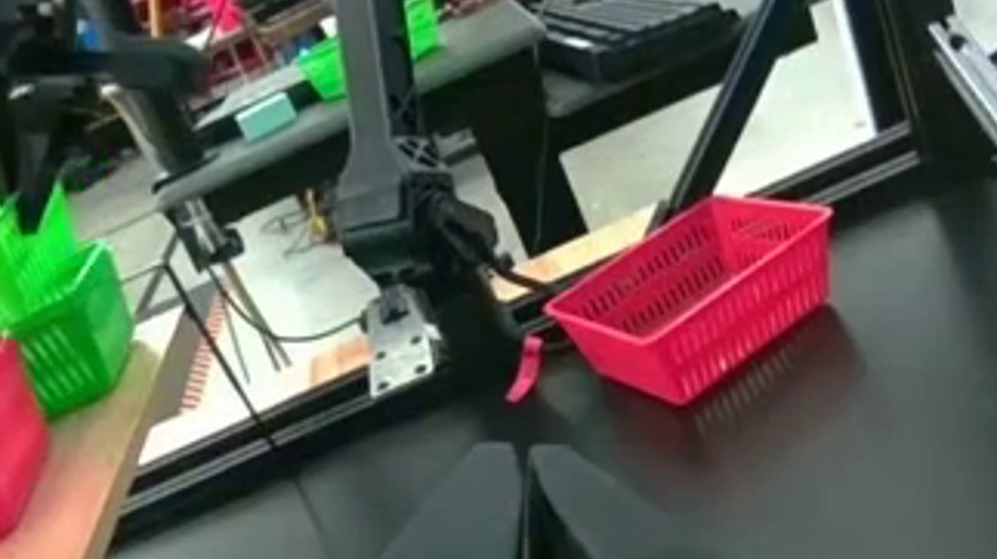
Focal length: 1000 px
Compared with 89 mm, is the red basket @ (659,344) wider?
A: No
B: Yes
B
Which way, right or left, should the red basket @ (659,344) be shifted to be centred horizontally in the image?
A: right
B: left
B
